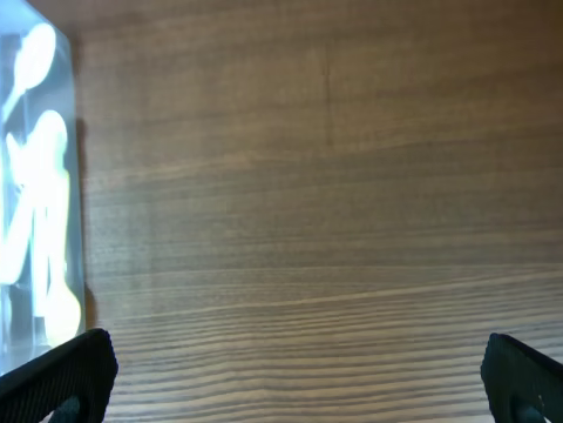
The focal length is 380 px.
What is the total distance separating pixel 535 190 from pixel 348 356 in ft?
0.674

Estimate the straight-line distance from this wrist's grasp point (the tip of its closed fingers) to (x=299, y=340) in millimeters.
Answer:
234

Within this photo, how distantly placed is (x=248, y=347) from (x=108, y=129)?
234 millimetres

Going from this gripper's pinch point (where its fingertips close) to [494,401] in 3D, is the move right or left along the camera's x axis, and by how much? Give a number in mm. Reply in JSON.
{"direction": "right", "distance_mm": 47}

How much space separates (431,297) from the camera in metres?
0.306

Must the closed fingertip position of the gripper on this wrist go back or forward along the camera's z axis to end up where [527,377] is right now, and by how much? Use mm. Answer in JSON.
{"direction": "back", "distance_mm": 20}

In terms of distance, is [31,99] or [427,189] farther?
[31,99]

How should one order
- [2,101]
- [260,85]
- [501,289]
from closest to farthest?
[501,289] → [260,85] → [2,101]

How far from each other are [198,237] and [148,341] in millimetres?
99

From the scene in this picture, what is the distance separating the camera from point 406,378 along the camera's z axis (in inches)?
11.93

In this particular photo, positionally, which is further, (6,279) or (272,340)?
(6,279)

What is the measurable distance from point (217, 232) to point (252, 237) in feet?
0.104

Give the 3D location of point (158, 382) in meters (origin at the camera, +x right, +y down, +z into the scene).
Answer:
(-0.105, 0.146, 0.330)

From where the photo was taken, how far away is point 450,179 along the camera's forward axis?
1.024 feet

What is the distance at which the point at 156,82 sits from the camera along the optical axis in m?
0.355

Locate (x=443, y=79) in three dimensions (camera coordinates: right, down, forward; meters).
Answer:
(0.140, -0.114, 0.321)

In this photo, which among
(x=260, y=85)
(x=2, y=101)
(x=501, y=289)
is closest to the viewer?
(x=501, y=289)

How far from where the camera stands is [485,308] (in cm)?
30.0

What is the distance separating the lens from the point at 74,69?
36.8 cm

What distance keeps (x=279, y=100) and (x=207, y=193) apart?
0.104 metres

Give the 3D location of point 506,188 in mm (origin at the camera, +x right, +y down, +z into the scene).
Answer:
(186, -19, 305)

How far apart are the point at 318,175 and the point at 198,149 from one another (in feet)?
0.360

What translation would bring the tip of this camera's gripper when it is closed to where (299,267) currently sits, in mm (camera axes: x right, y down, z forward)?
(12, 13, 228)

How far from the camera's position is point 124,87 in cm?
35.9

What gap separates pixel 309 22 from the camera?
341 millimetres

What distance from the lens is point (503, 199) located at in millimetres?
305

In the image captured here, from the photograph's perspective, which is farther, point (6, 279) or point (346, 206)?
point (6, 279)
